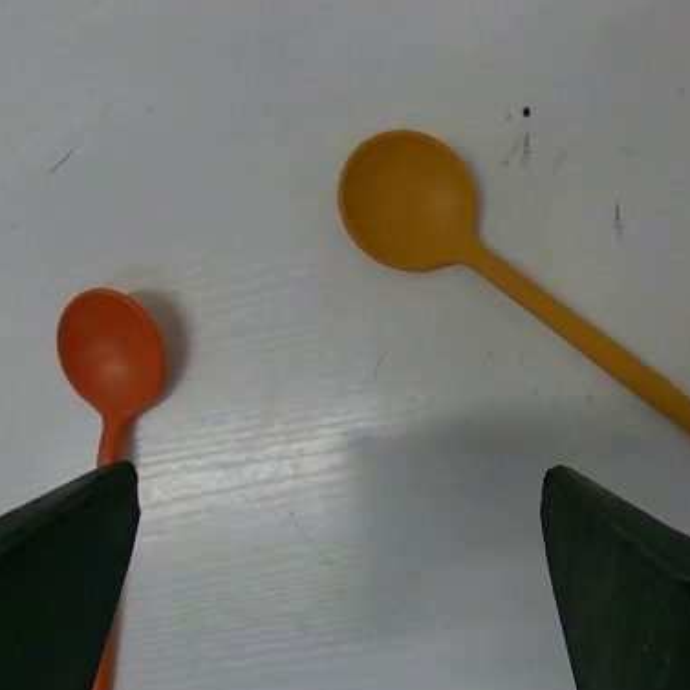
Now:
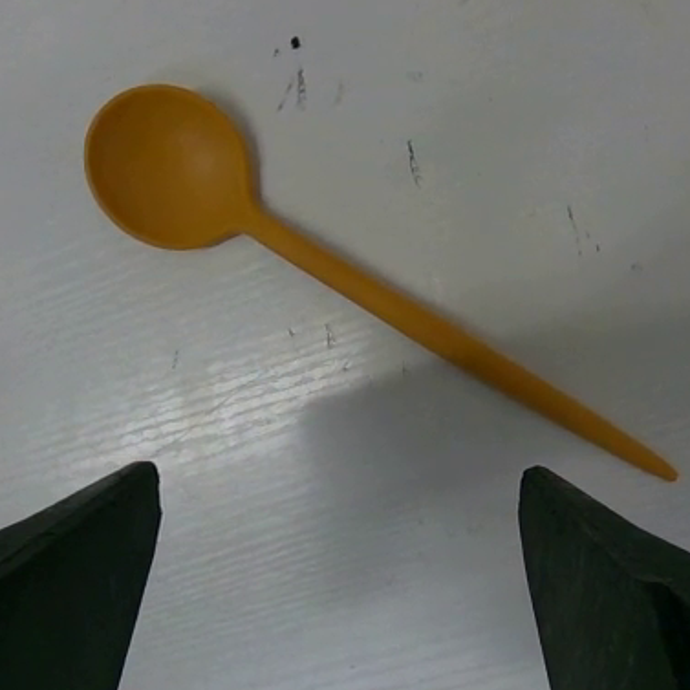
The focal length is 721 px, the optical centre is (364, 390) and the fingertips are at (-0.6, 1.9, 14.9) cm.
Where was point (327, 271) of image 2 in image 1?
[534, 303]
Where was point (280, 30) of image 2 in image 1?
[516, 99]
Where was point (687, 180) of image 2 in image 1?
out of view
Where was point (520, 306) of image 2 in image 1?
out of view
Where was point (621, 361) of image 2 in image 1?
out of view
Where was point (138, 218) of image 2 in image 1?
[373, 240]
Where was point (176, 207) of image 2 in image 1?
[408, 234]
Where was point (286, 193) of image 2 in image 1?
[502, 234]
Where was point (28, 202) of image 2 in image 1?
[266, 215]
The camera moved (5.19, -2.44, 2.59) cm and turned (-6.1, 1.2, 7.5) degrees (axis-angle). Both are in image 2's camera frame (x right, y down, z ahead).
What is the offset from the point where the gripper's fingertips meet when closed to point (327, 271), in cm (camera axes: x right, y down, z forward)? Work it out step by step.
In image 1: (534, 303)
Lens distortion: small
With the camera's turn undone = (534, 303) rotated by (6.1, -1.2, -7.5) degrees = (503, 204)
Parallax in x = 503 - 327 = 176 px
Pixels from centre = 503 - 364 = 139 px
Depth = (focal length * move right - pixels from centre * move ahead) / parallax = (721 * 5.19 - 139 * 2.59) / 176 = (3741.99 - 360.01) / 176 = 3381.98 / 176 = 19.2 cm
Right of the camera = (x - centre x) * depth / focal length = (327 - 364) * 19.2 / 721 = -1.0 cm
Down from the camera = (y - centre y) * depth / focal length = (271 - 390) * 19.2 / 721 = -3.2 cm
From the fingertips = (right, down, depth) - fingertips = (-1.0, -3.2, 19.2) - (-0.6, 1.9, 14.9) = (-0.4, -5.1, 4.3) cm
If I closed now, would that point be between the fingertips? no
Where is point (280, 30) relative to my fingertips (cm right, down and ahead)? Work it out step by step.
In image 1: (516, 99)
Lens distortion: small
With the camera's turn undone = (516, 99) rotated by (6.1, -1.2, -7.5) degrees = (462, -11)
Parallax in x = 462 - 280 = 182 px
Pixels from centre = 462 - 364 = 98 px
Depth = (focal length * move right - pixels from centre * move ahead) / parallax = (721 * 5.19 - 98 * 2.59) / 182 = (3741.99 - 253.82) / 182 = 3488.17 / 182 = 19.2 cm
Right of the camera = (x - centre x) * depth / focal length = (280 - 364) * 19.2 / 721 = -2.2 cm
Down from the camera = (y - centre y) * depth / focal length = (30 - 390) * 19.2 / 721 = -9.6 cm
From the fingertips = (right, down, depth) - fingertips = (-2.2, -9.6, 19.2) - (-0.6, 1.9, 14.9) = (-1.6, -11.5, 4.3) cm
If I closed now, would that point be between the fingertips? no
